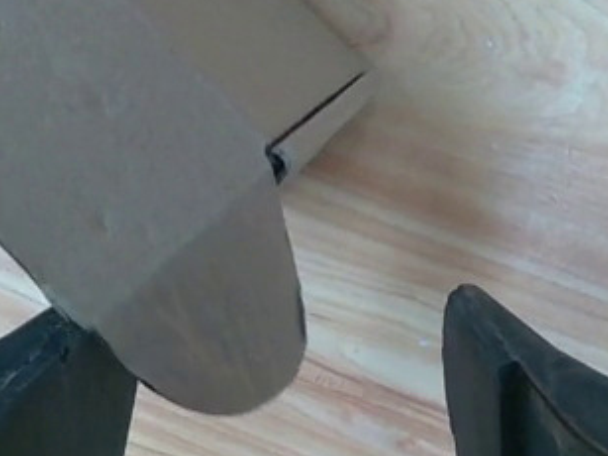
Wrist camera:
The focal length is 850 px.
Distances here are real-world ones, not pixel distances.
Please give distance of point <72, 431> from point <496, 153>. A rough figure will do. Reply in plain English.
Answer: Point <72, 431> and point <496, 153> sit about 16 centimetres from each other.
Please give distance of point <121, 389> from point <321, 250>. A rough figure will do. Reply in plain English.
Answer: Point <121, 389> and point <321, 250> sit about 12 centimetres from each other.
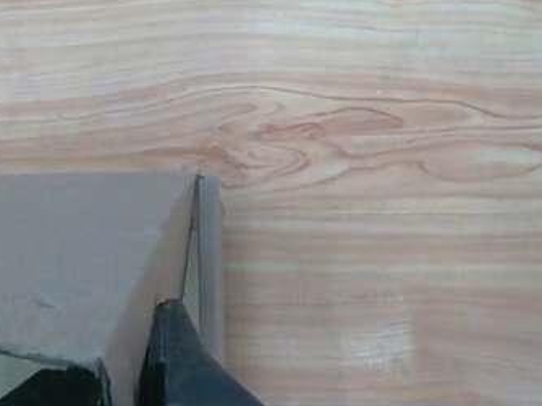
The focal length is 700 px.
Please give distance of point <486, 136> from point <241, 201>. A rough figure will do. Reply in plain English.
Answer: Point <486, 136> and point <241, 201> sit about 9 centimetres from each other.
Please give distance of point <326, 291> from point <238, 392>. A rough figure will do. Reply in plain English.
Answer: Point <326, 291> and point <238, 392> sit about 16 centimetres from each other.
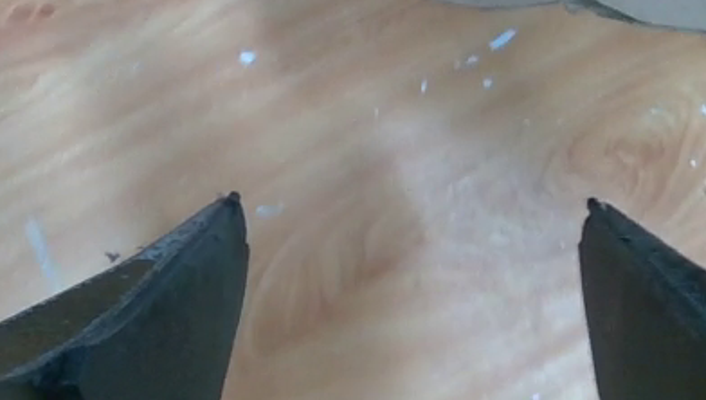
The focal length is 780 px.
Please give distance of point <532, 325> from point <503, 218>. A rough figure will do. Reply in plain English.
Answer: Point <532, 325> and point <503, 218> sit about 3 centimetres from each other.
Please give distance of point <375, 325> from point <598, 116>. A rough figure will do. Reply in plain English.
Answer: Point <375, 325> and point <598, 116> sit about 9 centimetres from each other.
